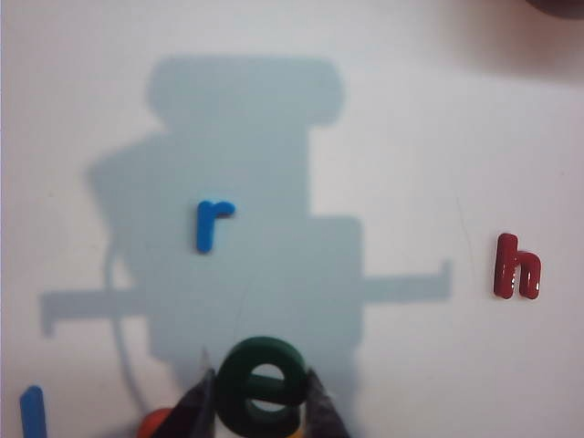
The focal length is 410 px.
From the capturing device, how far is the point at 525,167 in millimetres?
201

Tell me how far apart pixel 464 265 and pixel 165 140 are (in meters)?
0.151

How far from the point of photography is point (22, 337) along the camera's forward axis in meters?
0.181

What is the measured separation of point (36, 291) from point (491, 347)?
0.213 meters

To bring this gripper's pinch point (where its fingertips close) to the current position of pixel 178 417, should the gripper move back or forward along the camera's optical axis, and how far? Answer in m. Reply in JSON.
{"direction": "back", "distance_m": 0.017}

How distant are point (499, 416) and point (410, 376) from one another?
0.053 metres

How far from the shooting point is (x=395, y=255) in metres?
0.198

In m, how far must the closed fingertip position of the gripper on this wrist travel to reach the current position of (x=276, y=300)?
0.097

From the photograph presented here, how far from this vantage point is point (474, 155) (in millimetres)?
198

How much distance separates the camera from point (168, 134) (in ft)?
0.596

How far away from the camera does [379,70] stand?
0.622ft

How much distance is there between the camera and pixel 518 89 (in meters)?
0.198

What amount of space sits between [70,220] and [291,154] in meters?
0.100

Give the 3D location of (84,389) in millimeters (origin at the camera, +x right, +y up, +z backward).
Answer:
(-95, -77, -186)

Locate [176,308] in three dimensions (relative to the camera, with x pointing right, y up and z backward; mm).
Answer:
(-55, -41, -188)

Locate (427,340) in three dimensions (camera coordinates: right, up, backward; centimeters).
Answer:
(6.3, -6.0, -20.3)

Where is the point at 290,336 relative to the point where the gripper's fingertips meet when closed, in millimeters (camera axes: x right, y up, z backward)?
(6, -18, -99)

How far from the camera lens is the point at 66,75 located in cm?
17.5

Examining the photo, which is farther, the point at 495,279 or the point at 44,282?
the point at 495,279

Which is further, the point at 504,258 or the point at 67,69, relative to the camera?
the point at 504,258

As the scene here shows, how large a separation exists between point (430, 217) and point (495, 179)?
0.121 ft

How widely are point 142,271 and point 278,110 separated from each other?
0.094 meters

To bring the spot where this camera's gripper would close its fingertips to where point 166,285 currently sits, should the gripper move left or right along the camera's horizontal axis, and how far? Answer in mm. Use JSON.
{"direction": "left", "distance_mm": 50}

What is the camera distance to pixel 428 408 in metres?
0.206
